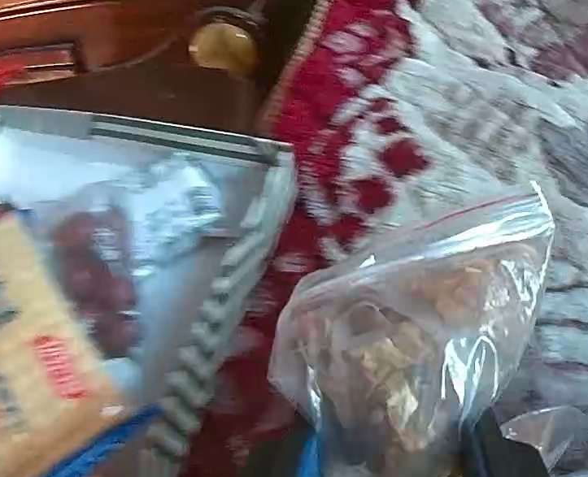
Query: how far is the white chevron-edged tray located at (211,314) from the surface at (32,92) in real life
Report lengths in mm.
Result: 293
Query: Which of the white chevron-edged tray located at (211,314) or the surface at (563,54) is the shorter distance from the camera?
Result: white chevron-edged tray located at (211,314)
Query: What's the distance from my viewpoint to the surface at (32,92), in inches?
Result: 14.1
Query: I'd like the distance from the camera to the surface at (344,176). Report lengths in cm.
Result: 28.3
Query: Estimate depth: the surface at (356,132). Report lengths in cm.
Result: 31.0
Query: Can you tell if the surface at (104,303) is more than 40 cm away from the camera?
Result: no
